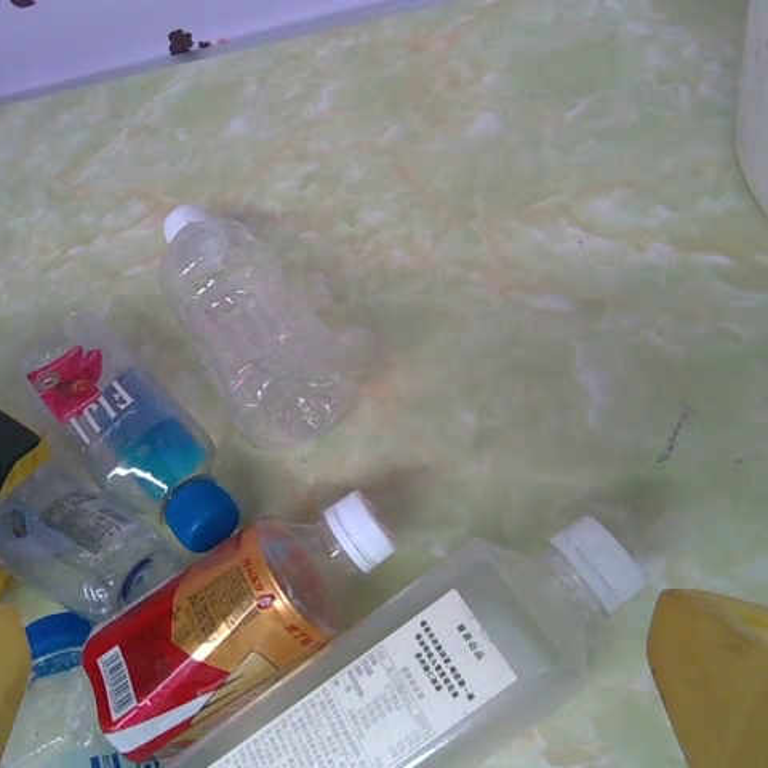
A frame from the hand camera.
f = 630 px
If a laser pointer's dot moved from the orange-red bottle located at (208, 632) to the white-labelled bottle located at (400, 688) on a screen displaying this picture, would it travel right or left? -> right
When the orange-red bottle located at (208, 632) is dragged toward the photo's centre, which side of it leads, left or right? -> right
